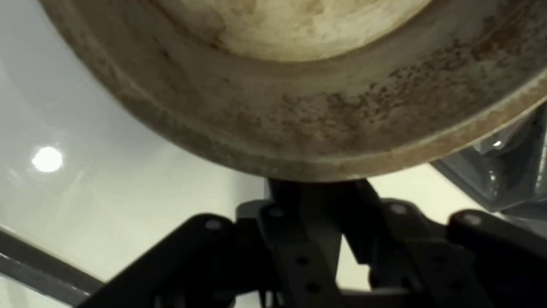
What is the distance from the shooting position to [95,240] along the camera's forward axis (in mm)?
200

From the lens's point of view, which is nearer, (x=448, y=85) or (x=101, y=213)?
(x=448, y=85)

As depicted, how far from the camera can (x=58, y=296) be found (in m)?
0.198

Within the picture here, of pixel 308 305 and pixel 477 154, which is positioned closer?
pixel 308 305

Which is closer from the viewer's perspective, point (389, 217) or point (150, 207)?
point (389, 217)

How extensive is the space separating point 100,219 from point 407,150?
0.455 feet

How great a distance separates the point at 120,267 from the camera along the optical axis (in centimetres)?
20.9

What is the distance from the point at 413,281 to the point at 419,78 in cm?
7.1

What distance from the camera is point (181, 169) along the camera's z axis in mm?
200

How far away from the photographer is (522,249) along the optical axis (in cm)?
11.3

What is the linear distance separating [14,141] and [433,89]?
160mm

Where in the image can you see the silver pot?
(327, 118)

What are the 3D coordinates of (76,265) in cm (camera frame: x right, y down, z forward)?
(-9.2, 5.2, 20.2)

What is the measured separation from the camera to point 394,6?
158 millimetres

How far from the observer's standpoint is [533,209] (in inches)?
9.58

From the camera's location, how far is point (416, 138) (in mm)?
129

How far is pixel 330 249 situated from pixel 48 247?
0.432 feet

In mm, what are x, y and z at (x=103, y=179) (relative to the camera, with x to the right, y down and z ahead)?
(-76, 11, 191)
